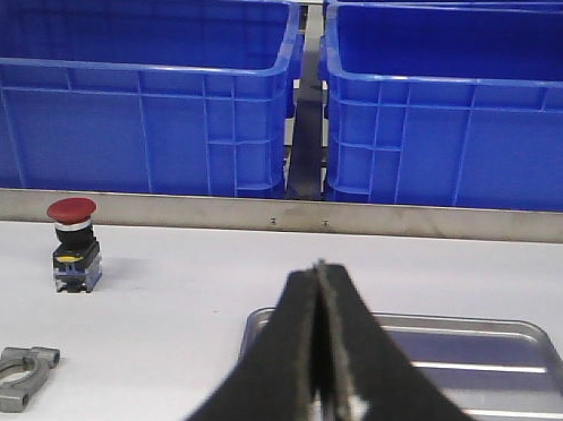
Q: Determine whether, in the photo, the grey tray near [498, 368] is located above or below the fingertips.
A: Below.
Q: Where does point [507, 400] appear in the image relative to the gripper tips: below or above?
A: Below.
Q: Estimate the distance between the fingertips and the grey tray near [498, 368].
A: 344 mm.
